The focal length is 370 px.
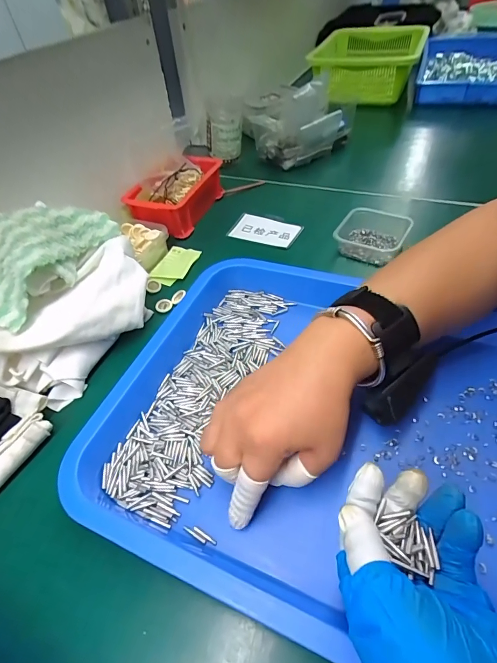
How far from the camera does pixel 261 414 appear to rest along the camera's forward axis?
23.1 cm

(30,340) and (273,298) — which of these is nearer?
(30,340)

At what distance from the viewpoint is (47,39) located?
51.16 inches

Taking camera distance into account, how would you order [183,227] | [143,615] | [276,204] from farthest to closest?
[276,204] → [183,227] → [143,615]

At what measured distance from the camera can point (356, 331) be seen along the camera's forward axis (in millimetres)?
251

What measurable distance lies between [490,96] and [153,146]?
0.712m

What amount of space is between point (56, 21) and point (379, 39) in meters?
1.046

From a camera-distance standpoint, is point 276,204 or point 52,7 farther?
point 52,7

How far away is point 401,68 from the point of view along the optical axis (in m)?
0.762

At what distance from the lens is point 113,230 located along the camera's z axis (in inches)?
15.56

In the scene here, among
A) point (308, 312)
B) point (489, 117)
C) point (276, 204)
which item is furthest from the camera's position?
point (489, 117)

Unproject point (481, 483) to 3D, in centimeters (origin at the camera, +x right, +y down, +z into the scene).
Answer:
(16.9, 11.1, 26.6)

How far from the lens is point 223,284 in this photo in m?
0.427

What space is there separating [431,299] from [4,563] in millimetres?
368

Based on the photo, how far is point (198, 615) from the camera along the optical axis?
0.234 m

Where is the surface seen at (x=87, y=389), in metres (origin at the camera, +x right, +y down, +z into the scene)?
(-0.159, 0.057, 0.362)

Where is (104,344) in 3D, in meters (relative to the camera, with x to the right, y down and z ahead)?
(-0.148, 0.013, 0.376)

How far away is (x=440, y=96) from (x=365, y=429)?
2.759 ft

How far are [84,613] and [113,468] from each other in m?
0.093

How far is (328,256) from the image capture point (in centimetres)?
47.1

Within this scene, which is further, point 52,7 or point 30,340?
point 52,7

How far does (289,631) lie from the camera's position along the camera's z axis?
198mm

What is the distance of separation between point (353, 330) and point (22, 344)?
0.904 ft
